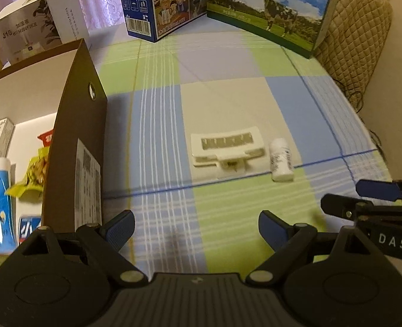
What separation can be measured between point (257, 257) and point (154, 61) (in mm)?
358

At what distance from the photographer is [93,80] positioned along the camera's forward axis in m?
0.249

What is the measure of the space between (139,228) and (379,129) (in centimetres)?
92.3

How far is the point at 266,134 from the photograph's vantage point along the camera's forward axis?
0.961ft

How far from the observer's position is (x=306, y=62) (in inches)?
15.15

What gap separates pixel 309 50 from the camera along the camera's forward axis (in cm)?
37.3

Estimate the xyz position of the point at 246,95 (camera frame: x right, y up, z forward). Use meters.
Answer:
(0.072, 0.104, 0.328)

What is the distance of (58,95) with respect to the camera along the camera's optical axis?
0.277m

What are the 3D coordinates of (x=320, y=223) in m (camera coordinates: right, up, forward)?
(0.144, -0.073, 0.232)

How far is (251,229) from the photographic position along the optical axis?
0.758 ft

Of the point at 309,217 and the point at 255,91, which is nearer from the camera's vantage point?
the point at 309,217

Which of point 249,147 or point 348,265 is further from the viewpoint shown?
point 249,147

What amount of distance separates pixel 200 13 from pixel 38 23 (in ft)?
1.247

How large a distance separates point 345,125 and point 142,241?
1.131ft

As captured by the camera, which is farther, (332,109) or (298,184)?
(332,109)

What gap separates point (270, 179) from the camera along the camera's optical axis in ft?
0.858

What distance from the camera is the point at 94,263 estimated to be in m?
0.069
